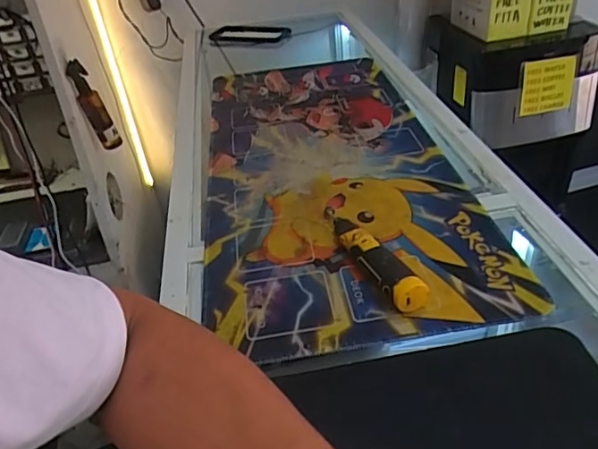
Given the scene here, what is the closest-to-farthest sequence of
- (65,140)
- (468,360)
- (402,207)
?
(468,360) < (402,207) < (65,140)

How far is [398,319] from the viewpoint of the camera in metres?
0.437

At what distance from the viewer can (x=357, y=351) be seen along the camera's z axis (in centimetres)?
41.7

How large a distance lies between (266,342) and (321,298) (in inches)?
2.59

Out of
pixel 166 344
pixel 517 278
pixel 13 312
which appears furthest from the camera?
pixel 517 278

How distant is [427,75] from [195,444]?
105.2 centimetres

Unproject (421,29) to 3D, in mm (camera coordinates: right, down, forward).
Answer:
(293, -467, 1254)

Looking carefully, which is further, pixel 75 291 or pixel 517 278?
pixel 517 278

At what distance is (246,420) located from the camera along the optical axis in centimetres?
29.2

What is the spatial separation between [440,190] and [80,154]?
63.0 cm

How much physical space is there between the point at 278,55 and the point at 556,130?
2.069 ft

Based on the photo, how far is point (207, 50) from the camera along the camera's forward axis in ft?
3.836

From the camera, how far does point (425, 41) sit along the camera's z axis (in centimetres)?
123.6

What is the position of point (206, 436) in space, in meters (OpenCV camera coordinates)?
(-0.052, 0.119, 0.294)

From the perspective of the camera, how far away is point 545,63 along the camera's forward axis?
3.481ft

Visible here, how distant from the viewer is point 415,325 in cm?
43.2

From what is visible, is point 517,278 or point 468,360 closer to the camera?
point 468,360

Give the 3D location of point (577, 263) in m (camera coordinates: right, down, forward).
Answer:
(0.255, 0.036, 0.473)

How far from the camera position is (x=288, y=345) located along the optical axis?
42.7 centimetres

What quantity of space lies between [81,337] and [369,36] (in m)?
0.925

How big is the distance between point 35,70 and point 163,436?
95.2 centimetres

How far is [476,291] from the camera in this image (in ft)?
1.481

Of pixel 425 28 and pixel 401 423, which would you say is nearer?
pixel 401 423
